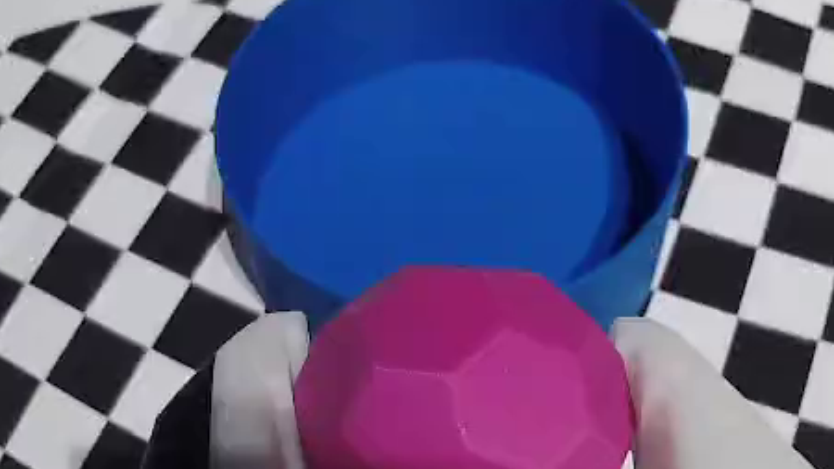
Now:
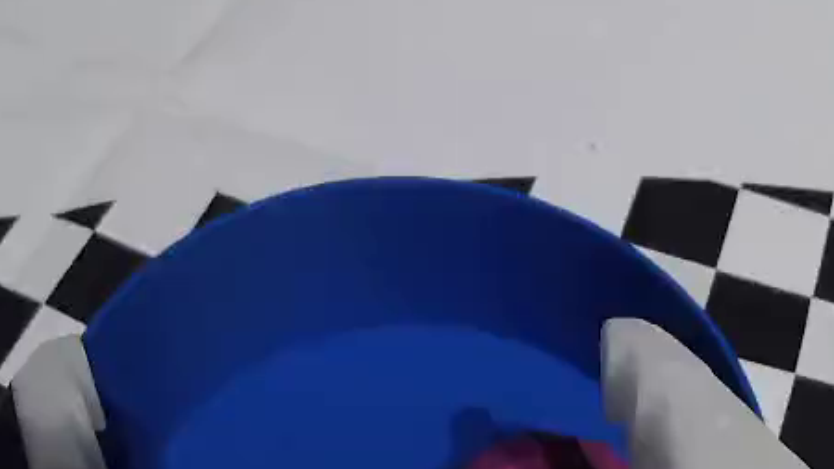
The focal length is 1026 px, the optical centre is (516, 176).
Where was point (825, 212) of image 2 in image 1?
[746, 1]
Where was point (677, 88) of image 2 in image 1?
out of view
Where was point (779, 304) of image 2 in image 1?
[710, 57]
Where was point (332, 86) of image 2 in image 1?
out of view
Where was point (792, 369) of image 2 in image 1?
[718, 95]
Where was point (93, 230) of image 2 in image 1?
[224, 9]
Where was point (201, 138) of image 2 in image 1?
out of view
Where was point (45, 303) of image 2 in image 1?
[189, 57]
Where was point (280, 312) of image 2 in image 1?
[369, 46]
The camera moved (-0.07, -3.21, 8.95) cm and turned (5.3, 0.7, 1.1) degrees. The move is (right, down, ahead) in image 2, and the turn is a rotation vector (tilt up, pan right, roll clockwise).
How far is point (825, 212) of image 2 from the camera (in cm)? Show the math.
Same point in image 1: (746, 1)
Lens distortion: too large to triangulate
Depth: about 20.2 cm
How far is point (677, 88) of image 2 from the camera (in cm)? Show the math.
Same point in image 1: out of view, so can't triangulate
Depth: about 22.6 cm
